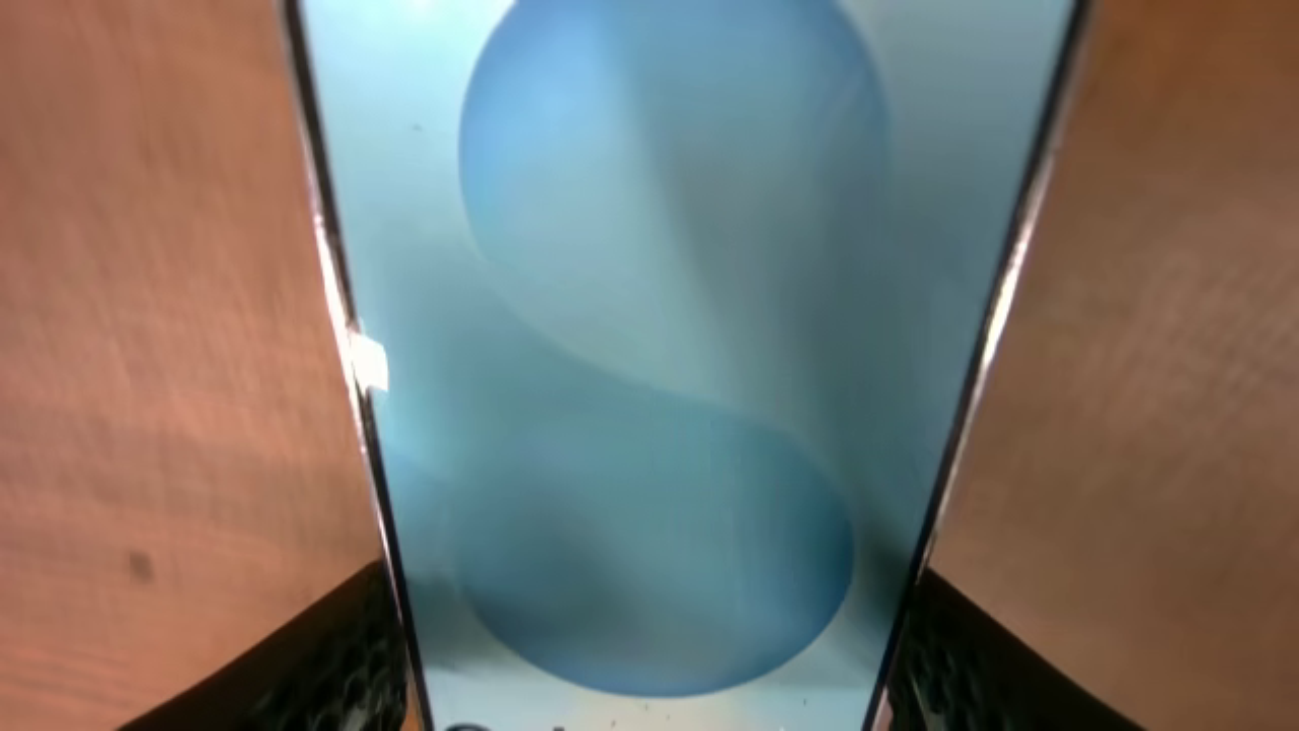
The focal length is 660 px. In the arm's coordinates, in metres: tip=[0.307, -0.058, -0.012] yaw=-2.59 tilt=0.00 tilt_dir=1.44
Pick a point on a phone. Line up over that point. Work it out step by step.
Phone: pixel (678, 202)
Going straight down, the gripper lands at: (644, 577)
Offset right in the image ≈ 0.003 m
Offset up in the image ≈ 0.060 m
Image right, in the arm's axes = (cos(yaw), sin(yaw)) = (cos(-2.59), sin(-2.59)) = (-0.852, -0.524)
Image up, in the arm's axes = (-sin(yaw), cos(yaw)) = (0.524, -0.852)
Move = offset right · image right + offset up · image up = 0.003 · (-0.852, -0.524) + 0.060 · (0.524, -0.852) = (0.029, -0.053) m
Goal = tip + move = (0.307, -0.058) + (0.029, -0.053) = (0.336, -0.111) m
Distance to move = √(0.029² + (-0.053)²) = 0.060 m
Lined up before the move (within 0.02 m)? 0.060 ≥ 0.02, so no
